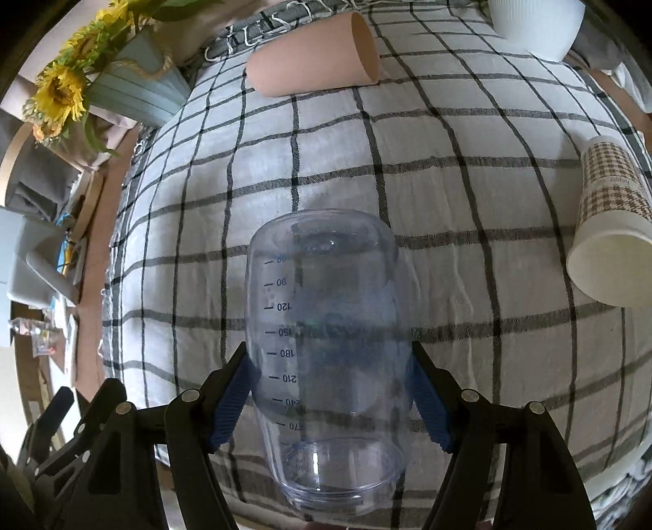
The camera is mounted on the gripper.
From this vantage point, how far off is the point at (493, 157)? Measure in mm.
127 mm
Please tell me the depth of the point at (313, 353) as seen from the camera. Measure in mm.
89 mm
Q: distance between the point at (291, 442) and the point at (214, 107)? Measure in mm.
347 mm
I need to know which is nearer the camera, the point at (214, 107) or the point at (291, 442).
the point at (291, 442)
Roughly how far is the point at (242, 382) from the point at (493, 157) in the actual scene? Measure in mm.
194 mm
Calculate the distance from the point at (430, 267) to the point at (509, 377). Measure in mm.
79 mm
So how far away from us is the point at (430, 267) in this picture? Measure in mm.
131 mm
